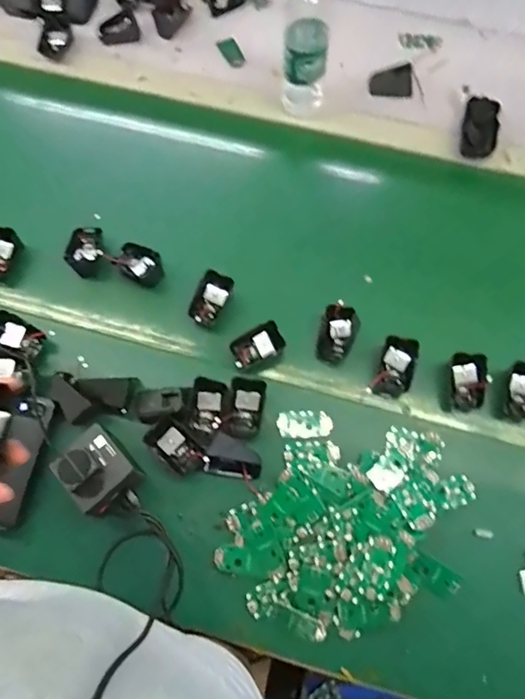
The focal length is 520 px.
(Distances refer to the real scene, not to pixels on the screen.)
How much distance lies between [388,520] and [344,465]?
7.8 cm

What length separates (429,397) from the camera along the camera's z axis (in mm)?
662

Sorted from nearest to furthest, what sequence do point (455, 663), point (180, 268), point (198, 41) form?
point (455, 663) → point (198, 41) → point (180, 268)

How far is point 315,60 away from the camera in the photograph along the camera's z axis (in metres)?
0.718

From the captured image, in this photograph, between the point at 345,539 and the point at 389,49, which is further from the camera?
the point at 389,49

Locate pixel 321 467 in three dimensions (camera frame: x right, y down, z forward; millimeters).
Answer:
(70, 142, 616)

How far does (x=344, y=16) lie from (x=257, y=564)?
87.7 cm

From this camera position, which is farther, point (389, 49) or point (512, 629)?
point (389, 49)

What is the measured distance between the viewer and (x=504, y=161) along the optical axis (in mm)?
776

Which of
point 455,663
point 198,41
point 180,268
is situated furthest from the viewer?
point 180,268

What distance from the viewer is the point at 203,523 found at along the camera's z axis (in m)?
0.600

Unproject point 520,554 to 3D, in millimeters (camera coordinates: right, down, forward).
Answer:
(297, 237, 594)

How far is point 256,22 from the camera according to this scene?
882mm

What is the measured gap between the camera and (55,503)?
2.041 feet

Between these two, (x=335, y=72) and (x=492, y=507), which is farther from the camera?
(x=335, y=72)

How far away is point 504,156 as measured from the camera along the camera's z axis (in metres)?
0.778

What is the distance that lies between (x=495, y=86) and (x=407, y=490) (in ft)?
2.308

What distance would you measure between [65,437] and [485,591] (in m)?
0.522

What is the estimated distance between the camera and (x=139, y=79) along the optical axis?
0.845 metres

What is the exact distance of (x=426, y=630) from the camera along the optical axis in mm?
569

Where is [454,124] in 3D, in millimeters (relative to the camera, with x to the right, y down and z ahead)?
(293, -344, 785)

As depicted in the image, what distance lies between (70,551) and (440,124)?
0.791 meters

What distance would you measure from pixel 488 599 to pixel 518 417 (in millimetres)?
220
